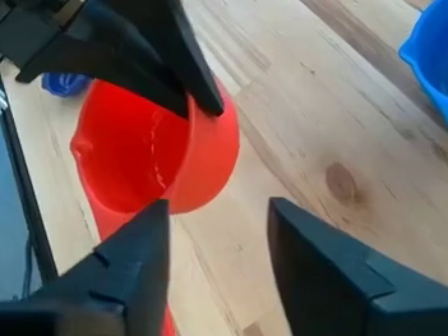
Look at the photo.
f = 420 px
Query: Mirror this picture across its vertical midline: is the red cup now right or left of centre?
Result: right
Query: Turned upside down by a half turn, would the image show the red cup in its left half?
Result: no
